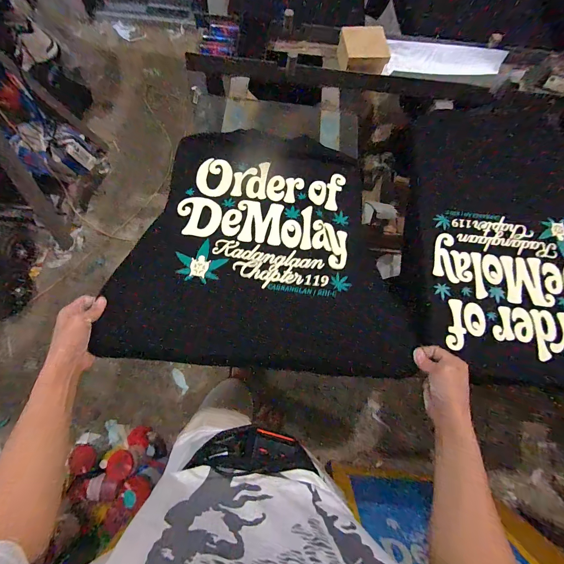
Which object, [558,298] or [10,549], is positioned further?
[558,298]

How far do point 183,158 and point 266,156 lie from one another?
190mm

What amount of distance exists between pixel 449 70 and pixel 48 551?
1.224m

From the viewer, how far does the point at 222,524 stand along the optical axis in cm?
33.6

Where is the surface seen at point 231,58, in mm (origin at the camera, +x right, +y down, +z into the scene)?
(-139, -601, 761)

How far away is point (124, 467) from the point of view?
1.351ft

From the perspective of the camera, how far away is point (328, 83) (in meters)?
0.799

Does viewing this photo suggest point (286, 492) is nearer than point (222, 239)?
Yes

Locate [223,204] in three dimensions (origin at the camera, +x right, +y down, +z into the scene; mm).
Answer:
(-128, -169, 625)

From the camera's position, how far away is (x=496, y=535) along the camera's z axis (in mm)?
385

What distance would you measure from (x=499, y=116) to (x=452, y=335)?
60.9cm

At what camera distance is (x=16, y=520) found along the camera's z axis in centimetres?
32.7

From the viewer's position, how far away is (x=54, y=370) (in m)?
0.400

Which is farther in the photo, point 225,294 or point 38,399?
point 225,294

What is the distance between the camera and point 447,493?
42.7 cm

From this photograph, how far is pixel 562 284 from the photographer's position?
0.665m

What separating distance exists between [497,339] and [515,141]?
0.516 m

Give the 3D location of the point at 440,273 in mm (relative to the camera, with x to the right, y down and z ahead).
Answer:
(325, -23, 648)

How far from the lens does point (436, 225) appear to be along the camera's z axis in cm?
68.8

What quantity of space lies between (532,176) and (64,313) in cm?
101.3

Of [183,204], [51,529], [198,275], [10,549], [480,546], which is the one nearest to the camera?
[10,549]

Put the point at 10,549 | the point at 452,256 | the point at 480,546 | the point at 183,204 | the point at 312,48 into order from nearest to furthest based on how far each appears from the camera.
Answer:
the point at 10,549
the point at 480,546
the point at 183,204
the point at 452,256
the point at 312,48

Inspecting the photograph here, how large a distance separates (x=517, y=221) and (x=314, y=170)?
47.2 centimetres
